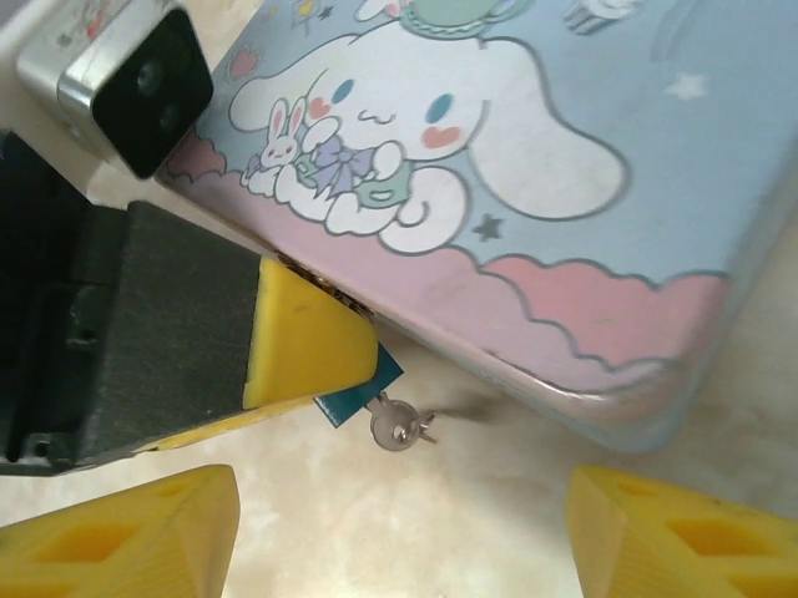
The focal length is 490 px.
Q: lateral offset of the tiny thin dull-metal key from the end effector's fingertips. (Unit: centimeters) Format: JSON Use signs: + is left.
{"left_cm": -0.4}
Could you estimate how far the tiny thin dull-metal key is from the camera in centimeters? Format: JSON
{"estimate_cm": 16.4}
